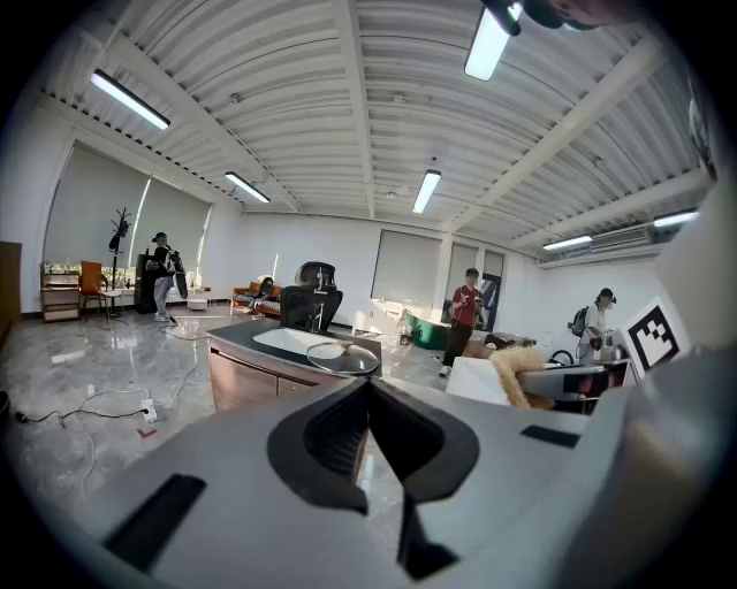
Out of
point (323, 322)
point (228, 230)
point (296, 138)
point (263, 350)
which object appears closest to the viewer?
point (263, 350)

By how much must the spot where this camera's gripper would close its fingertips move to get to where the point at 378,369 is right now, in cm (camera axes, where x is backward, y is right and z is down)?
(-54.3, 3.6, 25.1)

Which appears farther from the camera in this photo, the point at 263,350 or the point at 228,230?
the point at 228,230

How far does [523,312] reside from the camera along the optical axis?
144.43 inches

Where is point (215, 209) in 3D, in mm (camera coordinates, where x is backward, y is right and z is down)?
(-3120, -3606, -1997)

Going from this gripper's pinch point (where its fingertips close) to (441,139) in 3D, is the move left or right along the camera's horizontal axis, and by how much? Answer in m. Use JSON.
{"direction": "right", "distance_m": 0.868}

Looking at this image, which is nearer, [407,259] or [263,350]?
[263,350]

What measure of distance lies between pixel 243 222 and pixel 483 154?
555.6 centimetres

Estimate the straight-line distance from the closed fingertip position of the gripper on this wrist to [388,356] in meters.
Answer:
2.925

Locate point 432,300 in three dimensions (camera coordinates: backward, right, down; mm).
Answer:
(-4110, 1603, 184)

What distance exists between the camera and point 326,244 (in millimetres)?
4104

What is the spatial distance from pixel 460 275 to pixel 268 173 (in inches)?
187.02

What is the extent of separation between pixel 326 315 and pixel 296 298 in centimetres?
32.4

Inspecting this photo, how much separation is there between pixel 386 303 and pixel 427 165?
8.950ft

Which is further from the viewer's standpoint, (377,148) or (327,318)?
(377,148)

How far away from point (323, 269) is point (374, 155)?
6.562 feet

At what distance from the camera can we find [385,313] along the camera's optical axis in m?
3.616

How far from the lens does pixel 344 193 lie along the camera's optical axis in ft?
10.751

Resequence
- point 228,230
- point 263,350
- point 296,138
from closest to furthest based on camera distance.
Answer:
point 263,350 < point 296,138 < point 228,230

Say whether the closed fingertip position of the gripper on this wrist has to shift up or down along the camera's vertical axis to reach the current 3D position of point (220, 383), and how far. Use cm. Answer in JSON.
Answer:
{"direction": "down", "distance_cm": 37.5}

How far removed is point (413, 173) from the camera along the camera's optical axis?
90.38 inches

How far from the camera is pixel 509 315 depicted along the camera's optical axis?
12.405 feet

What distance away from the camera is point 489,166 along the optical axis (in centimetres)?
171.2

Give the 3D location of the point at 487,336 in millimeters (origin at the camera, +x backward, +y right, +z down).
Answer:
(-2623, 2096, 753)

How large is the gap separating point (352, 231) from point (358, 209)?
548 millimetres

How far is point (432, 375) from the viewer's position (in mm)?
2262

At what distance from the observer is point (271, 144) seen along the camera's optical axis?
6.041 ft
